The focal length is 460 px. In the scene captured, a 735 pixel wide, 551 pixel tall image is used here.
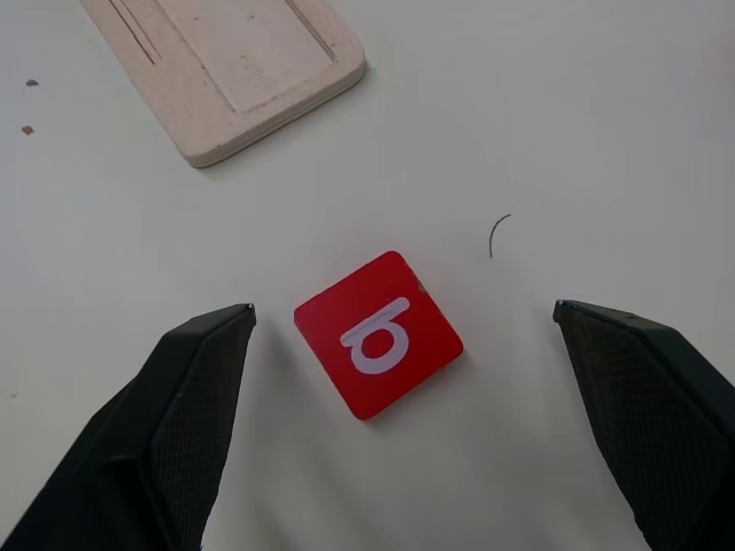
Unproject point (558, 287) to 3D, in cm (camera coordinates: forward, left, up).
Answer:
(11.8, -5.2, -0.3)

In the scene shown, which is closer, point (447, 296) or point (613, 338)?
point (613, 338)

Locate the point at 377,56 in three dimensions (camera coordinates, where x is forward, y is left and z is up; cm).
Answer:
(13.0, -0.5, 6.3)

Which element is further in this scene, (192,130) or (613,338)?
(192,130)

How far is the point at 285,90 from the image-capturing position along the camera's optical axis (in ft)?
0.40

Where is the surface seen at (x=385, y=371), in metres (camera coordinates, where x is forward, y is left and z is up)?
(0.099, -0.005, -0.021)

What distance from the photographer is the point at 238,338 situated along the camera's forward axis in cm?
8.8

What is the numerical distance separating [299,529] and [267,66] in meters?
0.12

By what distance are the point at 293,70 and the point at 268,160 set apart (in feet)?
0.09

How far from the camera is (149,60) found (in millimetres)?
122

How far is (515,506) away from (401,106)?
4.20 inches

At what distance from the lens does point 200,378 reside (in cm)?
7.1

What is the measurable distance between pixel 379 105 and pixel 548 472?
0.10m

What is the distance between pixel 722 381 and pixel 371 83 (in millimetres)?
107

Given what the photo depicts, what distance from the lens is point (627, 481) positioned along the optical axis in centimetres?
7.7

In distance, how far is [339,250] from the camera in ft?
0.39

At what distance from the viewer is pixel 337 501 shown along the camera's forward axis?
0.10 meters

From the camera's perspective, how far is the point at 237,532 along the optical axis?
0.10 metres

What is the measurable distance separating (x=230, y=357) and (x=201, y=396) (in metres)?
0.01

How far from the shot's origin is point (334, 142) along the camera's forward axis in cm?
12.4
